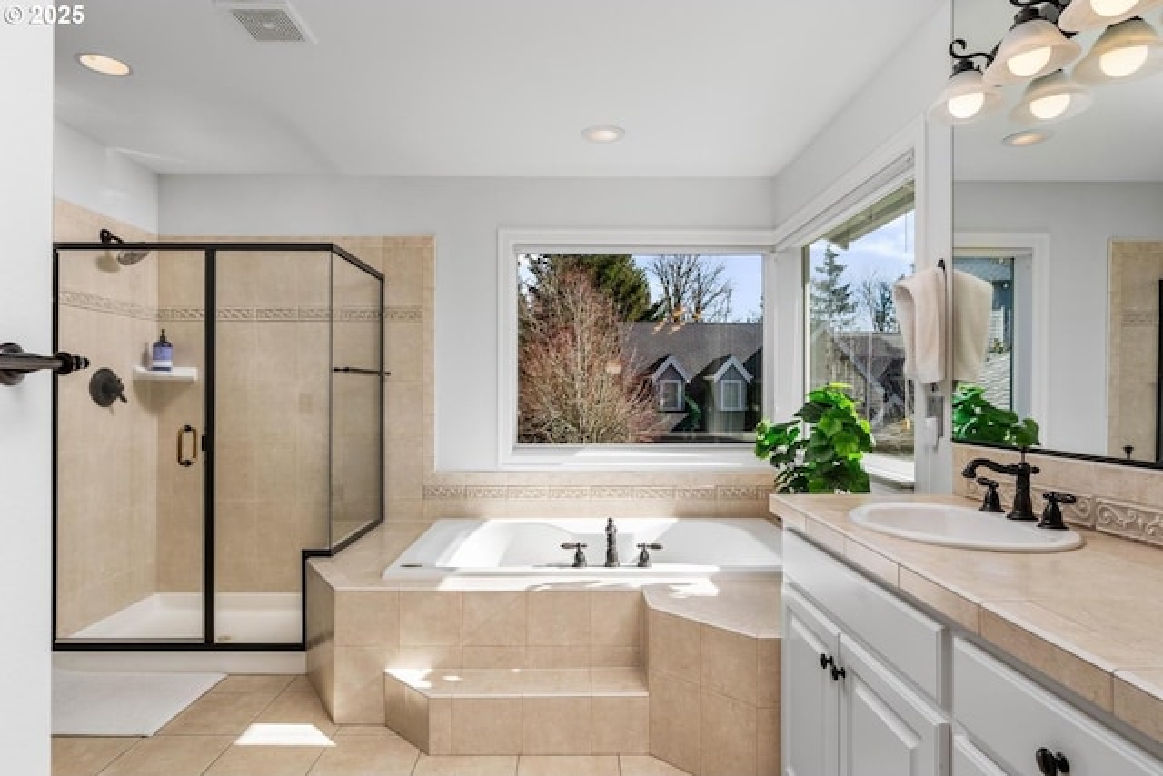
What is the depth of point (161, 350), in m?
3.312
